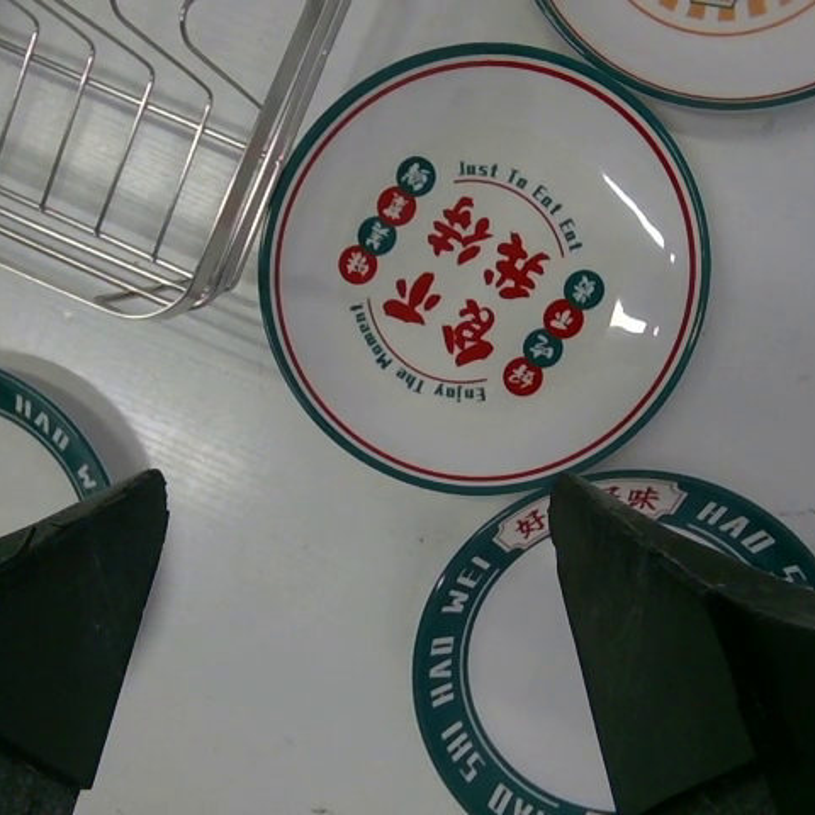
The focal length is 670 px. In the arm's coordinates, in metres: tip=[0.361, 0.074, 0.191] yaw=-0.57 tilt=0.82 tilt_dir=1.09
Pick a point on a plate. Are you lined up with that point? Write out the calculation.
Plate: pixel (484, 258)
Where the gripper would land if it went straight down: (404, 420)
Gap right in the image ≈ 0.036 m
Gap up in the image ≈ 0.077 m
Image right, in the arm's axes = (cos(yaw), sin(yaw)) = (cos(-0.57), sin(-0.57)) = (0.842, -0.540)
Image up, in the arm's axes = (-sin(yaw), cos(yaw)) = (0.540, 0.842)
Move = gap right × image right + gap up × image up = 0.036 × (0.842, -0.540) + 0.077 × (0.540, 0.842) = (0.072, 0.045) m
Target = tip + move = (0.361, 0.074) + (0.072, 0.045) = (0.433, 0.119) m
Distance to move = √(0.072² + 0.045²) = 0.085 m
Lined up (within 0.02 m)? 0.085 ≥ 0.02, so no
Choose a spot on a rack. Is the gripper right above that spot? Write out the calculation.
Rack: pixel (84, 145)
Where the gripper would land if it went straight down: (404, 420)
Gap right in the image ≈ -0.162 m
Gap up in the image ≈ 0.135 m
Image right, in the arm's axes = (cos(yaw), sin(yaw)) = (cos(-0.57), sin(-0.57)) = (0.842, -0.540)
Image up, in the arm's axes = (-sin(yaw), cos(yaw)) = (0.540, 0.842)
Move = gap right × image right + gap up × image up = -0.162 × (0.842, -0.540) + 0.135 × (0.540, 0.842) = (-0.064, 0.201) m
Target = tip + move = (0.361, 0.074) + (-0.064, 0.201) = (0.297, 0.275) m
Distance to move = √((-0.064)² + 0.201²) = 0.211 m
Lined up (within 0.02 m)? 0.211 ≥ 0.02, so no
